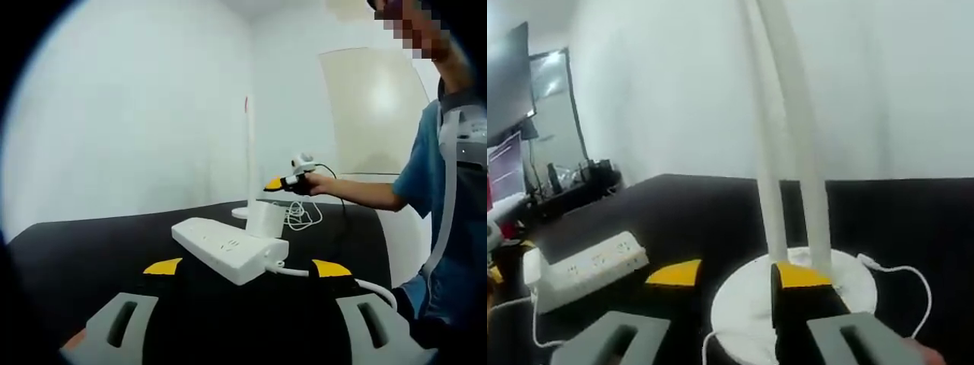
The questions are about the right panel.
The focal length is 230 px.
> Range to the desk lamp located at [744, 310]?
17.5 cm
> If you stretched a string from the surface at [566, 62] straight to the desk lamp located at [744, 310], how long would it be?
305.7 cm
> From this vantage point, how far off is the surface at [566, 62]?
192.5 cm
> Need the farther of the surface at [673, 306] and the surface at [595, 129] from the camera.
the surface at [595, 129]
